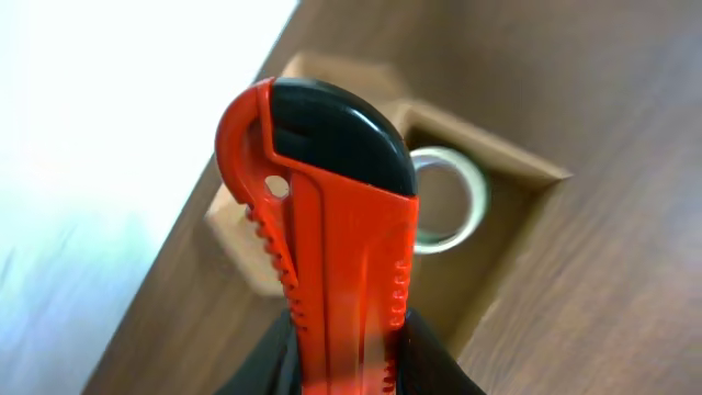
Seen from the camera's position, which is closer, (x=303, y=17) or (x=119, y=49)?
(x=119, y=49)

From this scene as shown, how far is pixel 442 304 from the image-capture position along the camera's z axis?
372 mm

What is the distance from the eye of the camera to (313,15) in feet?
1.434

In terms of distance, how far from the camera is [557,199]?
35.0cm

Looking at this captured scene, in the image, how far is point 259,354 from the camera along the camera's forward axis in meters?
0.067

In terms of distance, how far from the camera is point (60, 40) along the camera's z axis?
26.4cm

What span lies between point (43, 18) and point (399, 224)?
319mm

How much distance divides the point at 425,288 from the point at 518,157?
162mm

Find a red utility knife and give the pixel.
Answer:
(329, 252)

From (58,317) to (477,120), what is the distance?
0.511 m

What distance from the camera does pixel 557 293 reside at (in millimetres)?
344

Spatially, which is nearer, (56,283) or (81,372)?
(56,283)

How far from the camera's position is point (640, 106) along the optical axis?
33.6cm

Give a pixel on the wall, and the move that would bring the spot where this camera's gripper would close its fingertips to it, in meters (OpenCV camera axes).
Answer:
[99, 110], offset (-0.224, -0.113, 0.220)

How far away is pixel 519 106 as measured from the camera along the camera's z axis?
0.366 metres

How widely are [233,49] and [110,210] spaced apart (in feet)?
0.729

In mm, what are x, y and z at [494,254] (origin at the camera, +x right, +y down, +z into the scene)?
(145, 56, 362)

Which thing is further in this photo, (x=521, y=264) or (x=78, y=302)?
(x=78, y=302)

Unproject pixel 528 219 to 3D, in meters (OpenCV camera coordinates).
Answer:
(0.177, 0.021, 0.356)
